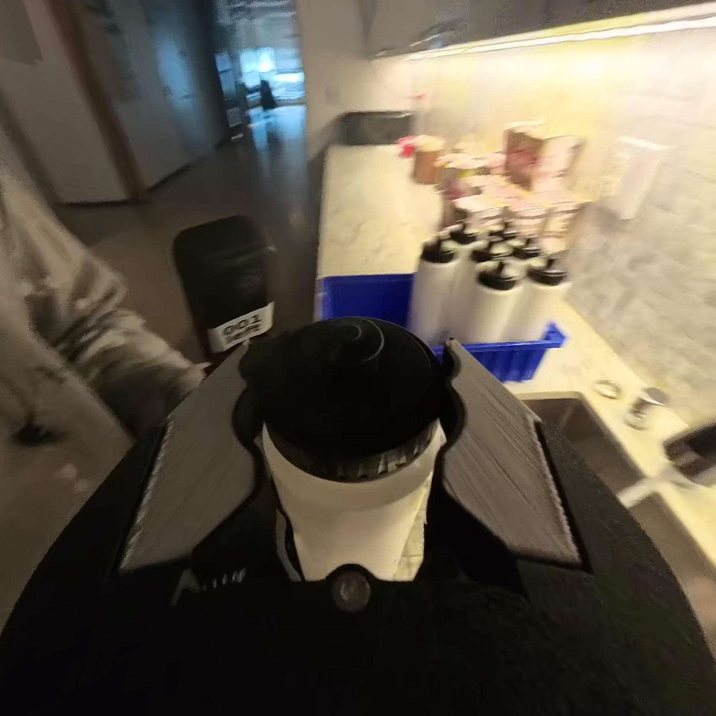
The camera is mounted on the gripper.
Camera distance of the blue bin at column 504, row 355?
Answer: approx. 58.7 cm
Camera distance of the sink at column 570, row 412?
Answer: approx. 64.4 cm
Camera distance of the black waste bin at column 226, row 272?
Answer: approx. 15.6 cm
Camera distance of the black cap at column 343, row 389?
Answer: approx. 10.8 cm
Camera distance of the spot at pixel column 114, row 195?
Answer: approx. 434.2 cm
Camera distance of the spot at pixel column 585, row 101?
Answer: approx. 77.7 cm
